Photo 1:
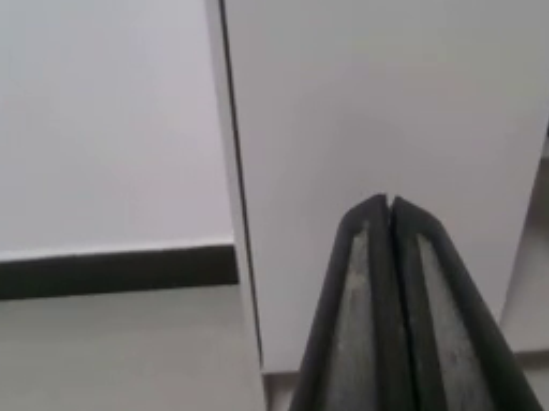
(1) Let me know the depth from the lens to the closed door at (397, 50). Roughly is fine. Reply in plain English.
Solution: I'd say 0.47 m.
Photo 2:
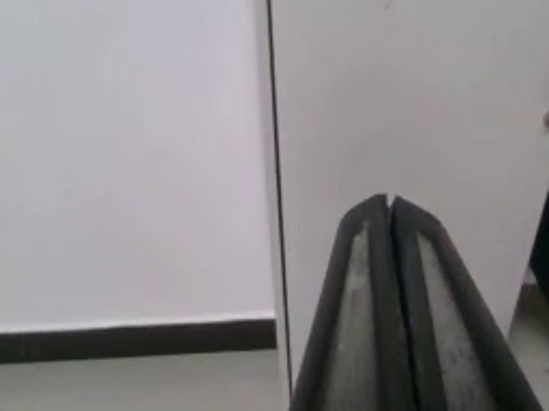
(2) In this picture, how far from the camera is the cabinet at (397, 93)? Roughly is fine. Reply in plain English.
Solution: I'd say 0.52 m.
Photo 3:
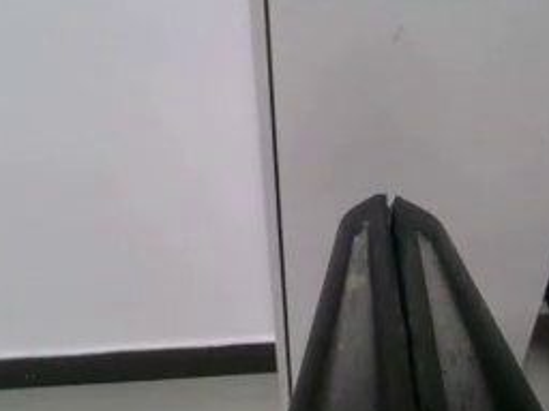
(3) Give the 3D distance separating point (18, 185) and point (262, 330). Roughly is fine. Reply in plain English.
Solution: Roughly 0.38 m in a straight line.
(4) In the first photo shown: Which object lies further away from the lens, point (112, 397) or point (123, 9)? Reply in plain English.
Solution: Point (112, 397) is the more distant one.
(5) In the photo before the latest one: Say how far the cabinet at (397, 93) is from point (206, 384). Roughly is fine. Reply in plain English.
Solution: 0.67 m or so.
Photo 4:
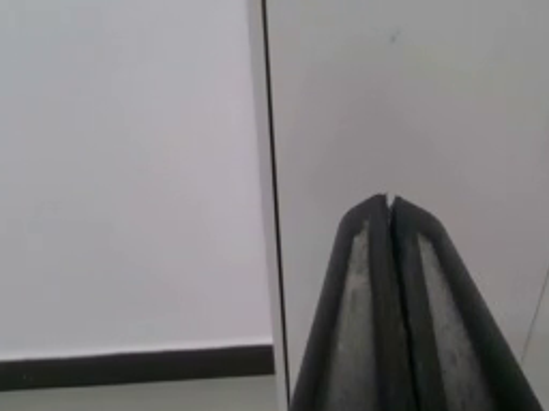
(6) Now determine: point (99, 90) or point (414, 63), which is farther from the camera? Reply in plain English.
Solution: It's point (99, 90).
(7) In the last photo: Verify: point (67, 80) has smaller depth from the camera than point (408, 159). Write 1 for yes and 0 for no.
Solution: 0
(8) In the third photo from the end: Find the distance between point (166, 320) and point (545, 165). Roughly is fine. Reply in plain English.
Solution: The distance is about 0.66 m.
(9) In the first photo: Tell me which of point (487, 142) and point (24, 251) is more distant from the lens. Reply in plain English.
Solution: The more distant is point (24, 251).
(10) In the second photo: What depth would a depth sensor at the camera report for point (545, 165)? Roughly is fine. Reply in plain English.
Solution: Depth: 0.57 m.
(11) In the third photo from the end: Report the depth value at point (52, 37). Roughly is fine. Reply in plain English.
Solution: I'd estimate 0.78 m.
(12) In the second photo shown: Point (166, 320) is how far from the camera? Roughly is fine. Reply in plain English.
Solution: Around 1.07 m.
